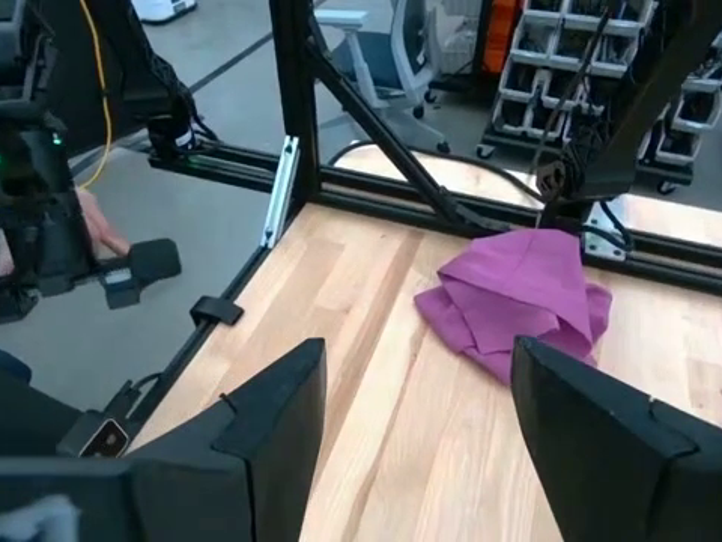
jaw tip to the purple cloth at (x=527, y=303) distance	421 millimetres
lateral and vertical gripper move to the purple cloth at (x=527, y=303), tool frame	right 150 millimetres / down 150 millimetres
